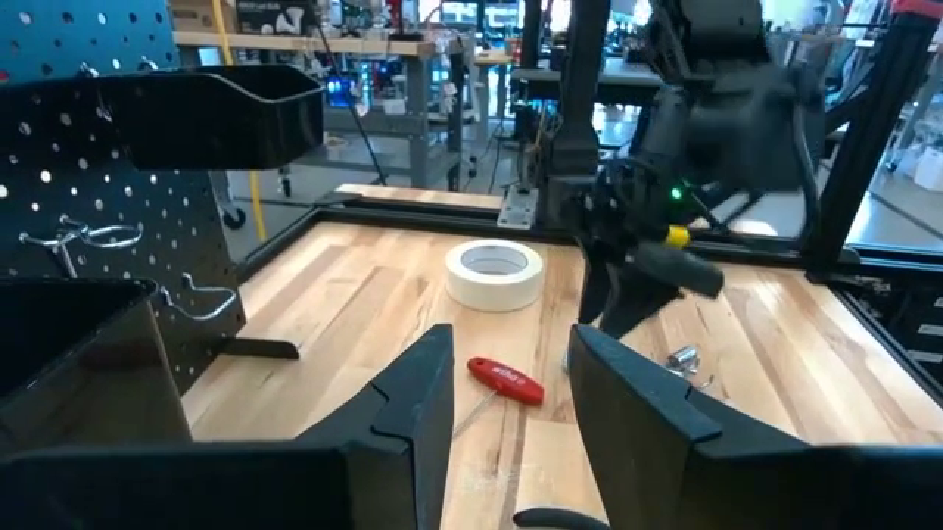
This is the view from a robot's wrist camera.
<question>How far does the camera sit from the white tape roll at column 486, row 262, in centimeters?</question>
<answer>about 59.9 centimeters</answer>
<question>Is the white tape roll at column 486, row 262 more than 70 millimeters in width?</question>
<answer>yes</answer>
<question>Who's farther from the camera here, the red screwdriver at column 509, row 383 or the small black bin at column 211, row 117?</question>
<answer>the red screwdriver</answer>
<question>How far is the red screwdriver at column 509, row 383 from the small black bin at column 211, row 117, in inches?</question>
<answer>about 11.7 inches</answer>
